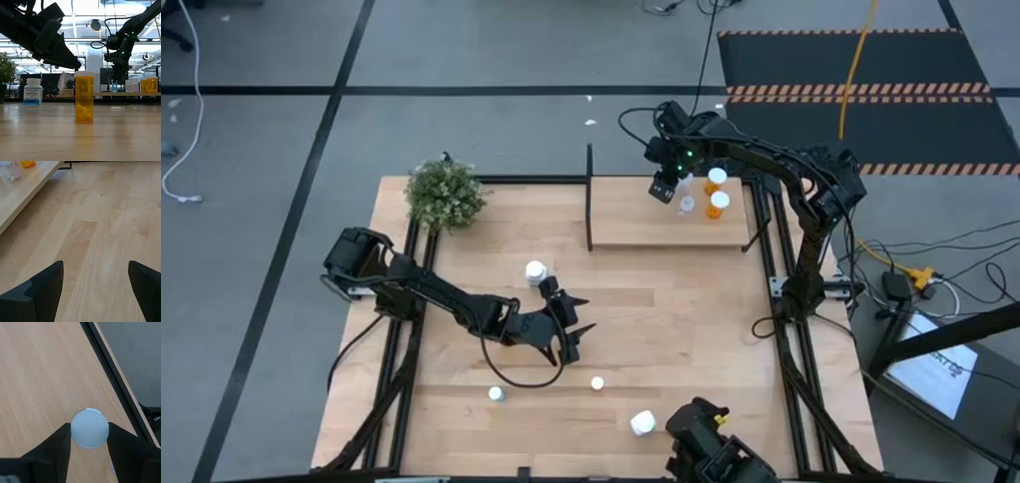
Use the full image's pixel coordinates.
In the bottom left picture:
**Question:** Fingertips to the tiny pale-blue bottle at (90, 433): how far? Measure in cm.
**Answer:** Around 1.4 cm, I'd say.

